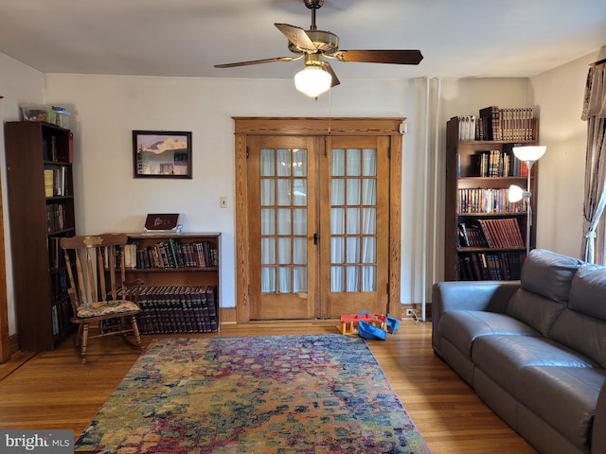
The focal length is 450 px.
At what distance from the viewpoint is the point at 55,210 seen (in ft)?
13.7

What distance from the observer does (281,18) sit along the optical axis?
2.96 meters

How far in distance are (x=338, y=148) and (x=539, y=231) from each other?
219cm

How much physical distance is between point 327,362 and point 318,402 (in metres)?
0.69

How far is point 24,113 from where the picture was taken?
3957 mm

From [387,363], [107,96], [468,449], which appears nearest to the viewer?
[468,449]

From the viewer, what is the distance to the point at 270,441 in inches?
98.7

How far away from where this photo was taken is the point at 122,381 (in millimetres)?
3295

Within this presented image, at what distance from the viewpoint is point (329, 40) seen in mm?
2469

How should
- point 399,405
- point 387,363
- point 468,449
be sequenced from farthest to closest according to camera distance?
point 387,363 → point 399,405 → point 468,449

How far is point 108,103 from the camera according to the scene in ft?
14.7

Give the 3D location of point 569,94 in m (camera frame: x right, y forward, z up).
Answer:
(2.39, 4.02, 1.19)

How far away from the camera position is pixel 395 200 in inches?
187

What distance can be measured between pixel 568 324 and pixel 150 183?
3.85 metres

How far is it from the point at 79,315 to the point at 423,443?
9.31 ft

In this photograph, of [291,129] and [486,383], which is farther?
[291,129]

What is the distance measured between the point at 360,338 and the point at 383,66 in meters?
2.54

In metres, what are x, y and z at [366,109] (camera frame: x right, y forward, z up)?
(0.67, 4.68, 1.23)

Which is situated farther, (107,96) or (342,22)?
(107,96)

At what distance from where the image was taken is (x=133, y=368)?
139 inches

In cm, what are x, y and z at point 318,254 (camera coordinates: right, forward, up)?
(17, 478, -30)

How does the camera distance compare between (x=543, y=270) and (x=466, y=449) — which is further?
(x=543, y=270)

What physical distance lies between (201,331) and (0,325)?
65.7 inches
